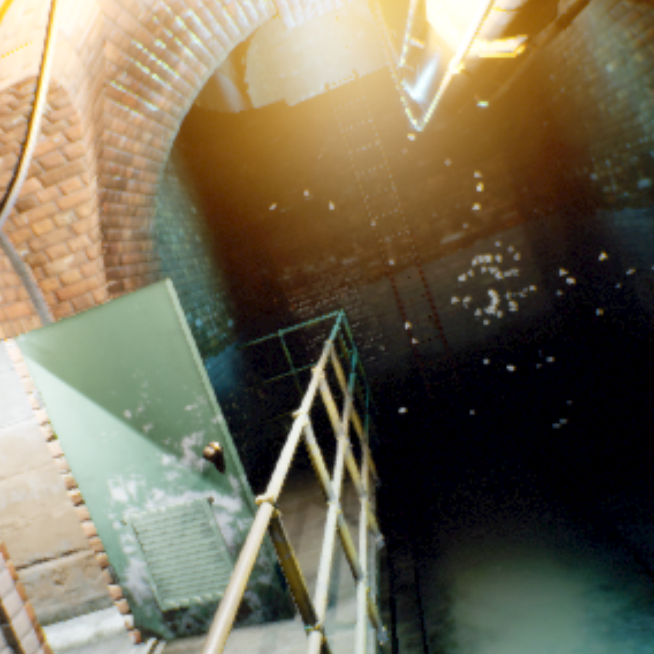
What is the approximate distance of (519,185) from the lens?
34.8ft

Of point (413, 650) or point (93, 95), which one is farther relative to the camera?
point (413, 650)

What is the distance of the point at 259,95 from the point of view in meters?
25.2

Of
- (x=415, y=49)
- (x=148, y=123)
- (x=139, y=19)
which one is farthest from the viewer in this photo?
(x=415, y=49)

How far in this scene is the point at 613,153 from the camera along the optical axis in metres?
7.93

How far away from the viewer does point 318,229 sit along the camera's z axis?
1088cm

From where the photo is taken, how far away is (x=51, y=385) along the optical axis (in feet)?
14.2

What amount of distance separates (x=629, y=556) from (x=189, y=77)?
4.99 metres

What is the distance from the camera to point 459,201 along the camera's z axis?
1072cm

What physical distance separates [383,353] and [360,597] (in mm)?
7486

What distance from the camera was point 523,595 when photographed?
5589mm

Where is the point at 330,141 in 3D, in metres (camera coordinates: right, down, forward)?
(0.01, -2.57, 10.73)

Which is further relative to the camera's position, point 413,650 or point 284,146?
point 284,146

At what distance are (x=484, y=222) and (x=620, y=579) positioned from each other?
6.27m

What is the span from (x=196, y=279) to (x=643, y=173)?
15.3 ft

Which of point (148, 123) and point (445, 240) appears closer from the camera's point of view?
point (148, 123)

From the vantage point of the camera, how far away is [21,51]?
3.25m

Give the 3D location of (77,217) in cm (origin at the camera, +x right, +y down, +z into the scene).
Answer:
(-156, -66, 454)

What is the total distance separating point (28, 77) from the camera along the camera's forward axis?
3414mm

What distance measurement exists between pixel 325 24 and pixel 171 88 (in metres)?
20.0

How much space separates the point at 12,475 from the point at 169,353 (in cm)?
166

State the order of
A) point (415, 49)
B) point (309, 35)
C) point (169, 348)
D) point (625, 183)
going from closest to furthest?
point (169, 348), point (415, 49), point (625, 183), point (309, 35)

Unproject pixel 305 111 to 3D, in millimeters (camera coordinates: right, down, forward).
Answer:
(-345, -2984, 10691)
